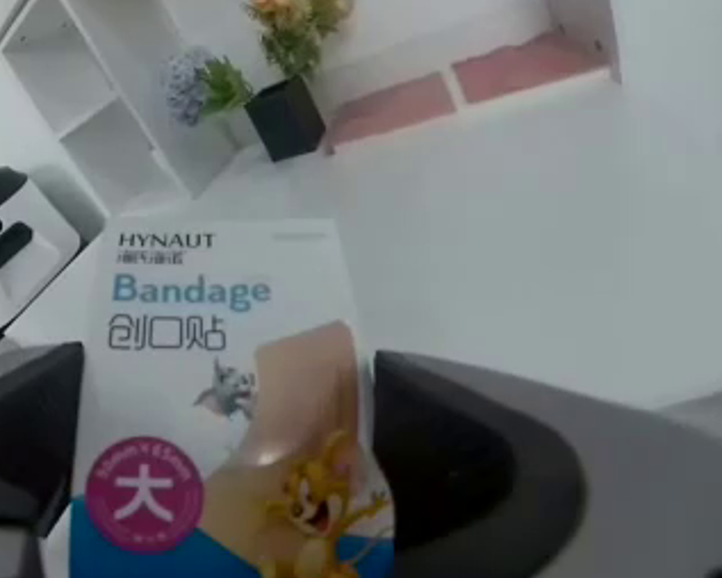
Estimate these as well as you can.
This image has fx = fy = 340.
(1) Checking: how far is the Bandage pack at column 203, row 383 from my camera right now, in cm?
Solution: 8.4 centimeters
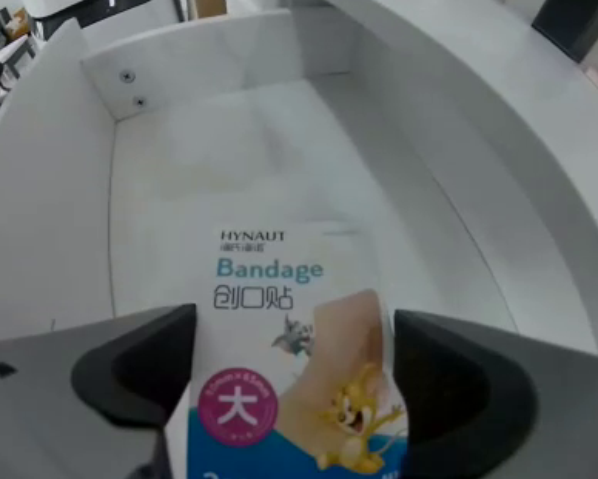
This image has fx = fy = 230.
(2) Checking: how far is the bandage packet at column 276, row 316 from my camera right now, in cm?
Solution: 9.2 centimeters
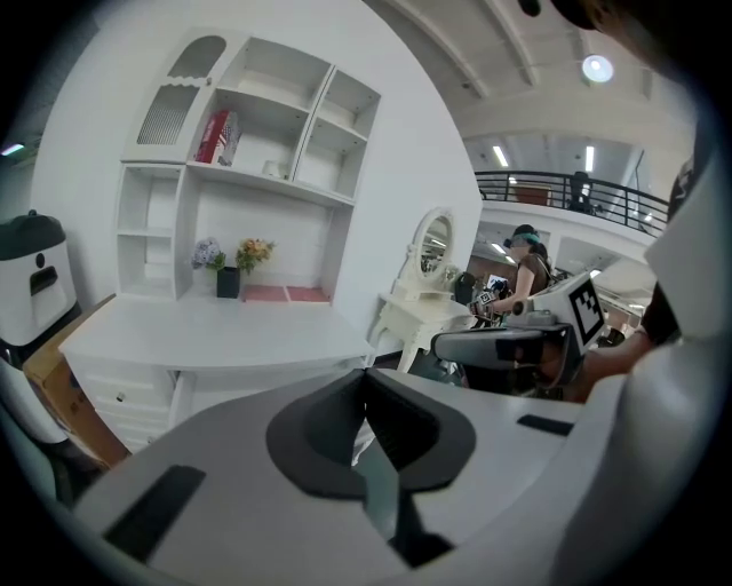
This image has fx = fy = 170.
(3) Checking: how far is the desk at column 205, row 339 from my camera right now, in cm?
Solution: 38.3 centimeters
